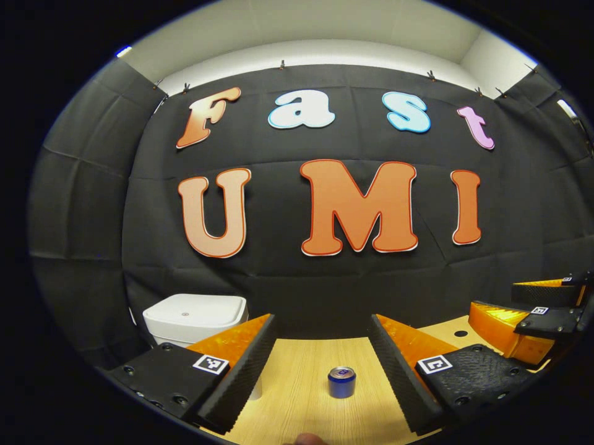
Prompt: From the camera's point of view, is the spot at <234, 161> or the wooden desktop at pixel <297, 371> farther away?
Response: the spot at <234, 161>

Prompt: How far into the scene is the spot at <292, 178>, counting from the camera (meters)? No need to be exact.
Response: approximately 0.60 m

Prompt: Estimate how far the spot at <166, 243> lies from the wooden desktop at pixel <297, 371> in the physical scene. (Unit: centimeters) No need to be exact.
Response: approximately 70 cm

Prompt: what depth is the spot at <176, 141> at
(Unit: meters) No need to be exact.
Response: approximately 0.74 m

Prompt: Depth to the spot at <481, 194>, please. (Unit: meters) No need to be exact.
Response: approximately 0.52 m

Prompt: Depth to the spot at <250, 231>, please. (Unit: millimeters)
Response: approximately 604 mm

